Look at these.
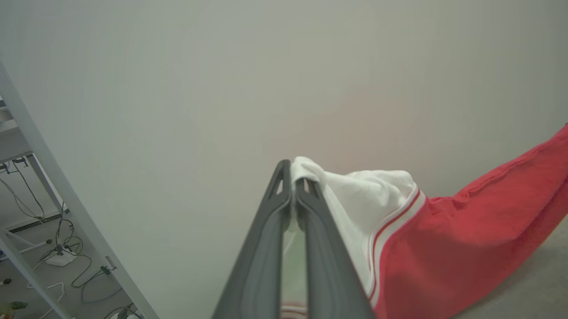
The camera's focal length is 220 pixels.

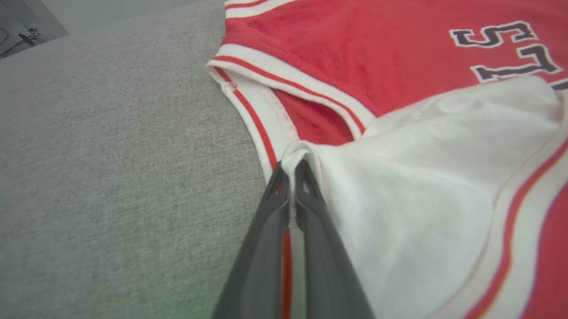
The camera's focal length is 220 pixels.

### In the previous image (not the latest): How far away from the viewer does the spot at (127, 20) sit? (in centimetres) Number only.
31.0

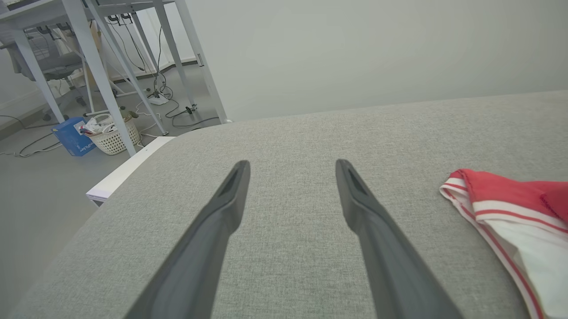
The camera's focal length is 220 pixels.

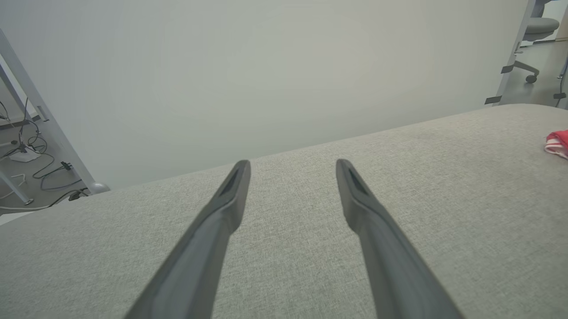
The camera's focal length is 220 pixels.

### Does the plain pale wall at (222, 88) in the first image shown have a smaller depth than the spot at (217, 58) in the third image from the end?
Nope.

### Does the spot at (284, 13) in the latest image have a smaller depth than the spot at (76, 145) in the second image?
Nope.

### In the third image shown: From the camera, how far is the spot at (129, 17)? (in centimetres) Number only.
194.8

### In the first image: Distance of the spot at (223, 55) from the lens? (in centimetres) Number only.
34.7

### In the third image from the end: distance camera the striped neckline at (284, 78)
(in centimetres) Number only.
12.2

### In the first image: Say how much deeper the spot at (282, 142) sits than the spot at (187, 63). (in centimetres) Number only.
6.5

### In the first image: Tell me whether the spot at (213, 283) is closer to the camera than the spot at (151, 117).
Nope.

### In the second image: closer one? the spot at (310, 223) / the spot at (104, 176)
spot at (310, 223)

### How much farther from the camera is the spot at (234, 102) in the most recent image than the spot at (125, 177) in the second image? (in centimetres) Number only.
40.1

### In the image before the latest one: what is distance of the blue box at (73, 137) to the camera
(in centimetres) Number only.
127.7

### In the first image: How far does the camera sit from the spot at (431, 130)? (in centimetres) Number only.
45.8

